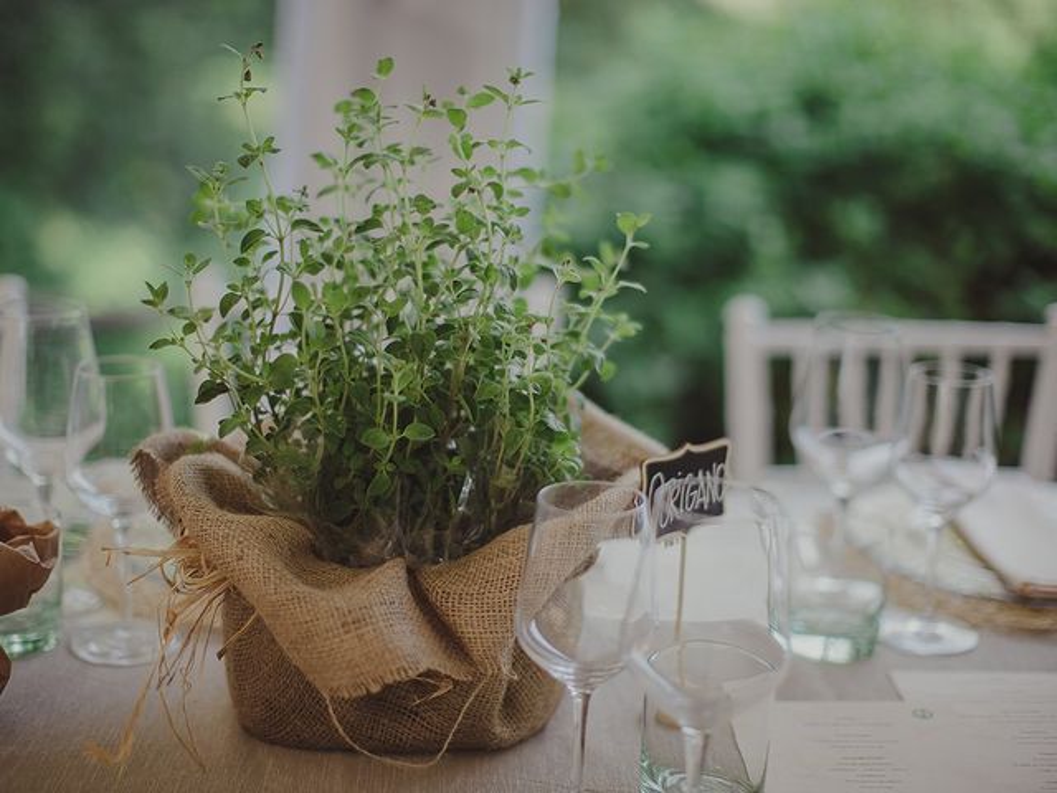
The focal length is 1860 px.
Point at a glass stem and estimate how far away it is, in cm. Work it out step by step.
Position in the image: (932, 562)
Edge pixels: (929, 622), (933, 512)
Size in pixels = √((933 − 929)² + (622 − 512)²) = 110 px
True size ≈ 7.3 cm
Depth = focal length × true size / size in pixels = 1860 × 7.3 / 110 = 123.4 cm
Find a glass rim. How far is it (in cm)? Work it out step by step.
Position in the image: (598, 489)
Edge pixels: (535, 494), (648, 499)
Size in pixels = √((648 − 535)² + (499 − 494)²) = 113 px
True size ≈ 5.7 cm
Depth = focal length × true size / size in pixels = 1860 × 5.7 / 113 = 93.8 cm
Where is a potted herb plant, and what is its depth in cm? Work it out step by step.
Position in the image: (382, 427)
Edge pixels: (352, 744), (392, 65)
Size in pixels = √((392 − 352)² + (744 − 65)²) = 680 px
True size ≈ 37.2 cm
Depth = focal length × true size / size in pixels = 1860 × 37.2 / 680 = 101.8 cm
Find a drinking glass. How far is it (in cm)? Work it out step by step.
Position in the image: (846, 465)
Edge pixels: (829, 660), (856, 316)
Size in pixels = √((856 − 829)² + (660 − 316)²) = 345 px
True size ≈ 23.7 cm
Depth = focal length × true size / size in pixels = 1860 × 23.7 / 345 = 127.8 cm
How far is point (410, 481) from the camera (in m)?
1.044
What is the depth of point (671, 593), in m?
0.945
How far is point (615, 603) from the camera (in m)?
0.915
